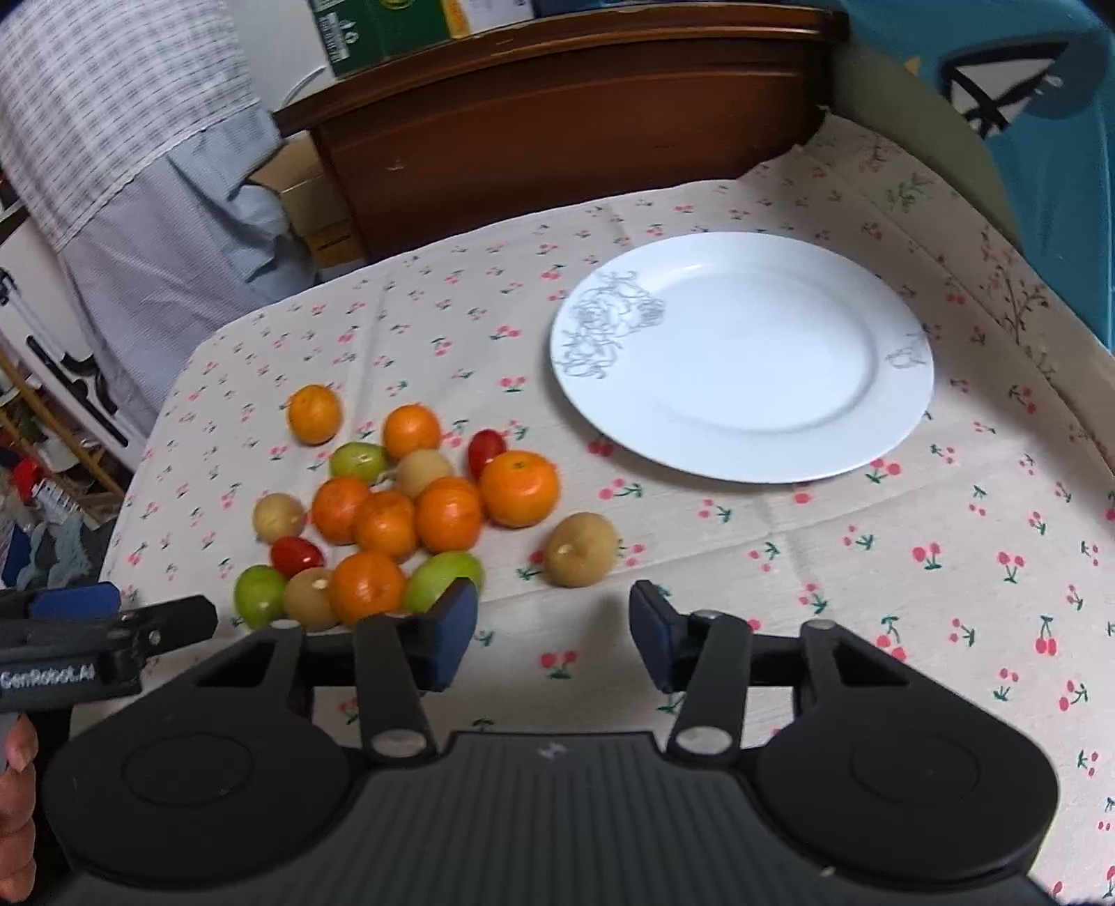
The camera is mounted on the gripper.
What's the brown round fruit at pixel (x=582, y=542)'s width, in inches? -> Approx. 1.0in.
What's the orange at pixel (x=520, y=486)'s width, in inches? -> Approx. 1.3in.
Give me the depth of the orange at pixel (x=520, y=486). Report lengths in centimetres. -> Approx. 20.8cm.
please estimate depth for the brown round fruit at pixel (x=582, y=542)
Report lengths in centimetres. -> Approx. 18.6cm.
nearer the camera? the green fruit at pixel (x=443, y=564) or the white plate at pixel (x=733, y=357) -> The green fruit.
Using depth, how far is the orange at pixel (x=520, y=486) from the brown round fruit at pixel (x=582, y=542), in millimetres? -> Approx. 38mm.
